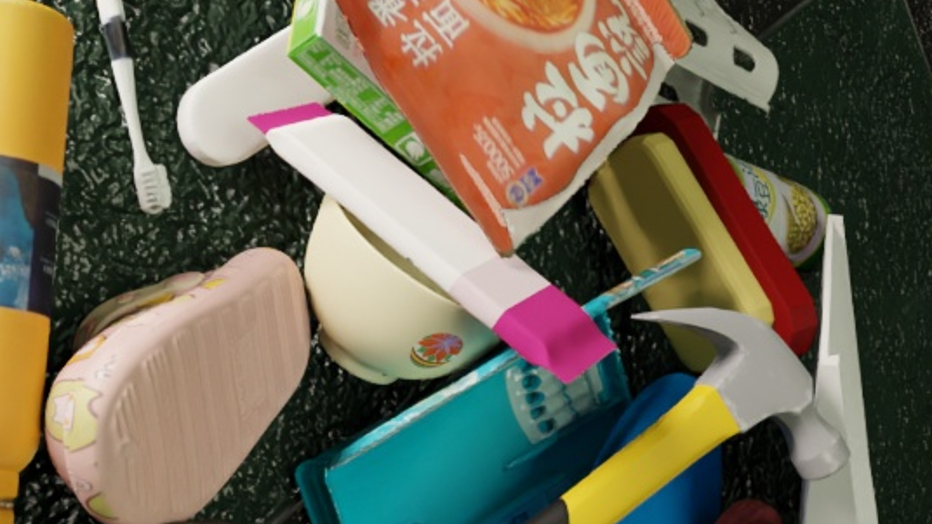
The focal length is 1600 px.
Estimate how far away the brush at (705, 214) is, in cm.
91.7
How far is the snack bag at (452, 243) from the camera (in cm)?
75.8
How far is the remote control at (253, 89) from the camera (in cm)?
80.7
